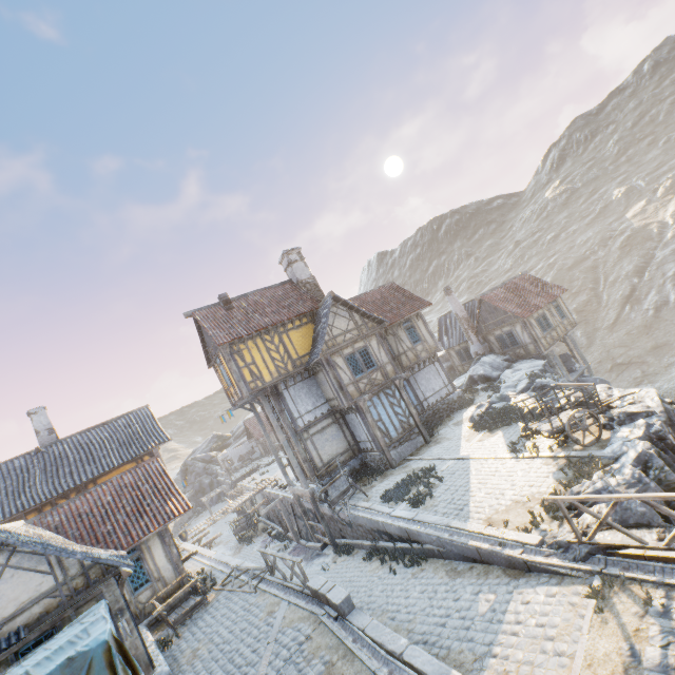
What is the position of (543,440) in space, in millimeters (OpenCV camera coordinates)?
(7761, 3870, 12703)

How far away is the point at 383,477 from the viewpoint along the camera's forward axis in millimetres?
17375

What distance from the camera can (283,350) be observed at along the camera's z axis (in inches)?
762

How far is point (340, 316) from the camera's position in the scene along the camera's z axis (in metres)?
19.5

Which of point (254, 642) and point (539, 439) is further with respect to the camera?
point (539, 439)

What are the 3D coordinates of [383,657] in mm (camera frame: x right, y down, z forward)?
(969, 6761, 7129)

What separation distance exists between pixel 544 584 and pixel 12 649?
43.6 ft

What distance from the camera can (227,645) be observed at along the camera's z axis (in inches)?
407

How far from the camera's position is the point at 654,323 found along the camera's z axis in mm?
38219

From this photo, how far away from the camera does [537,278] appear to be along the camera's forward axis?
3034 centimetres

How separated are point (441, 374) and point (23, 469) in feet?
82.8

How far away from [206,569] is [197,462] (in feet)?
144

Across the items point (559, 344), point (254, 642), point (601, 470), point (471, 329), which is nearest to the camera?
point (601, 470)

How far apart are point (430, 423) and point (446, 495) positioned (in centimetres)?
921

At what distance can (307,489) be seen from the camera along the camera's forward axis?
18.1m

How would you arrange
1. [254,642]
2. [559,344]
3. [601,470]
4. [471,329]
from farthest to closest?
[559,344]
[471,329]
[254,642]
[601,470]

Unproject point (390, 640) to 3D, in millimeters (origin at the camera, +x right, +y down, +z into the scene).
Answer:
(1158, 6594, 7340)

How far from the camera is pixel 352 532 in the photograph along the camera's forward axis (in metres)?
16.3

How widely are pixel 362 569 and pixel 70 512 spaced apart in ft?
43.8

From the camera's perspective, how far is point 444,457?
51.6 ft

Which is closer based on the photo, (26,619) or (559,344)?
(26,619)

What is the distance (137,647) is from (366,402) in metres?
12.2

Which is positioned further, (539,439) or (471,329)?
(471,329)
